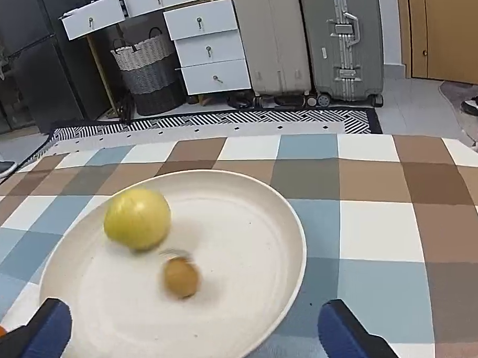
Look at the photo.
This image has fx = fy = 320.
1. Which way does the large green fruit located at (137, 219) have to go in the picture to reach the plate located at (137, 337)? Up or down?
down
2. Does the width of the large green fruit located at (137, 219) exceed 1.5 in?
yes
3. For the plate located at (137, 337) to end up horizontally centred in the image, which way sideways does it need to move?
right
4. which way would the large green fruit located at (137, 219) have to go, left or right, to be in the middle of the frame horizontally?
right
